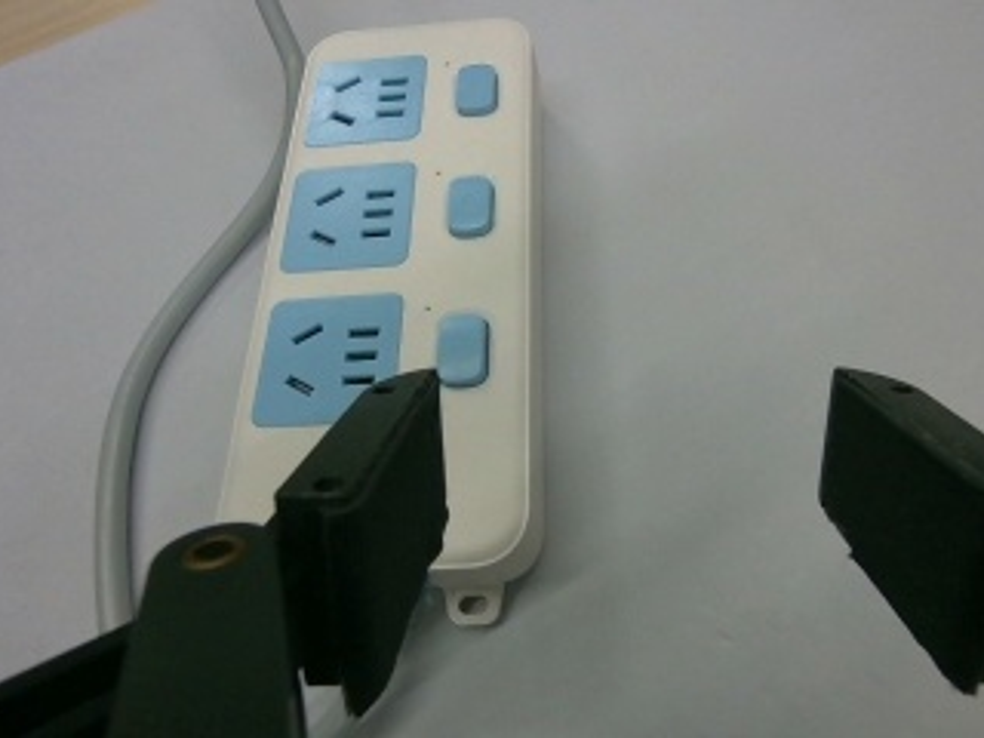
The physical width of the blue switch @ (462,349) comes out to 1.2 cm.
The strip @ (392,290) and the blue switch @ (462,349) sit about 2.6 cm from each other.
